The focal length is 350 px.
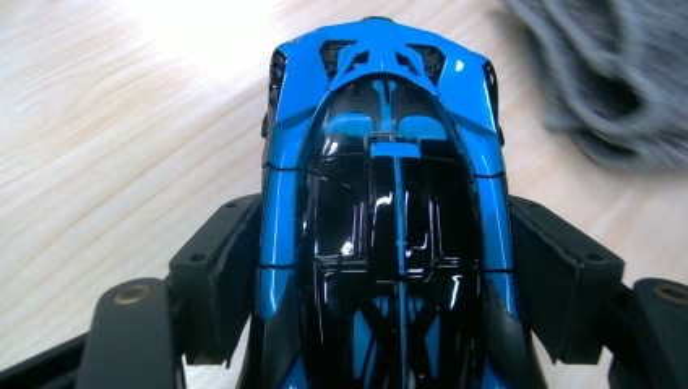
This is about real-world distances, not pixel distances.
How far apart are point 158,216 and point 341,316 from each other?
100 mm

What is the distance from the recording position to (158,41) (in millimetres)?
172

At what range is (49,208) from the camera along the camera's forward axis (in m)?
0.138

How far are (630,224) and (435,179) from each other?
11.7 centimetres

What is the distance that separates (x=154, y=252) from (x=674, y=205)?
21.2 cm

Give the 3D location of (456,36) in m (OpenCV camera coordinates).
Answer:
(0.058, -0.082, 0.181)

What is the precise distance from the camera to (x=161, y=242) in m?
0.135

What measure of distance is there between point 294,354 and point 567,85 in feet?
0.540

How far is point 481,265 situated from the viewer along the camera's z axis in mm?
76

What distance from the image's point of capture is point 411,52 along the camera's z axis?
9.5 centimetres

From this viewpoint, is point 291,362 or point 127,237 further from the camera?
point 127,237

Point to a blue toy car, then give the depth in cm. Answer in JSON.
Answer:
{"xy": [382, 162], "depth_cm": 7.9}

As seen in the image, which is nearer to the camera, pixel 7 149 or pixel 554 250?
pixel 554 250

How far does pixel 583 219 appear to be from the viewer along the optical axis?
0.472 feet

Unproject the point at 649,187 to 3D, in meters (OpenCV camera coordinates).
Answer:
(0.132, -0.003, 0.150)

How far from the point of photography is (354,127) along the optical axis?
8.5cm

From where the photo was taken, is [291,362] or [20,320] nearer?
[291,362]

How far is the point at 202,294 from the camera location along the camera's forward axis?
0.204ft
